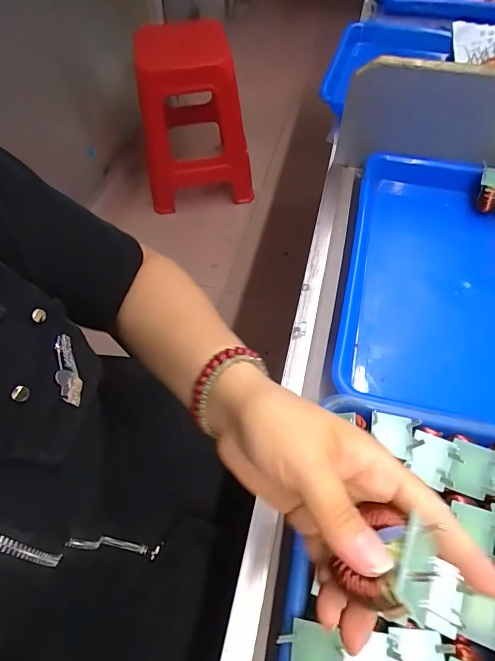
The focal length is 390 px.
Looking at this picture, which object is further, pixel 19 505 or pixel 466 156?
pixel 466 156

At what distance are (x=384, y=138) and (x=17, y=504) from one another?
0.517 metres

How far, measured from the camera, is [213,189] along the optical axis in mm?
1385

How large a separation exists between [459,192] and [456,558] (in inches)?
17.19

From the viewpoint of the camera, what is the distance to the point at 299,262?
4.498 ft

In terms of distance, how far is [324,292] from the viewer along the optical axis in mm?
510

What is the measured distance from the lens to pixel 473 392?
394mm

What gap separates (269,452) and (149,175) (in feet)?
4.550

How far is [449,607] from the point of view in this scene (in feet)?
0.789

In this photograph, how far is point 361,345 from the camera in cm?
37.5

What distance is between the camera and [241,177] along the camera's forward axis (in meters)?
1.391

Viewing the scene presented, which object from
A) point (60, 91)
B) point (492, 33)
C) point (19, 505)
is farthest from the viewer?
point (60, 91)

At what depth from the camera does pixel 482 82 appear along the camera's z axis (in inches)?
15.45

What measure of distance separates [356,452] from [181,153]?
5.548ft

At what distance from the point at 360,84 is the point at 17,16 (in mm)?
1060

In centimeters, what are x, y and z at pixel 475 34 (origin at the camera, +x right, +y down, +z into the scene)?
(35.6, -46.2, 60.9)

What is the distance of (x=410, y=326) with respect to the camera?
40.6cm

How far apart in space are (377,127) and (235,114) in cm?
94.0

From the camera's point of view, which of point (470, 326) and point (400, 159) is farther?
point (400, 159)

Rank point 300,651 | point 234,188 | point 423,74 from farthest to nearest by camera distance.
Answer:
point 234,188 → point 423,74 → point 300,651

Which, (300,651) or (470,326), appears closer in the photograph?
(300,651)

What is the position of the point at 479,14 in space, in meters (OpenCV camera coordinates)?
(0.409, -0.558, 0.688)

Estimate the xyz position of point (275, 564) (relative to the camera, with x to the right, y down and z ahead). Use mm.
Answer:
(20, 166, 276)
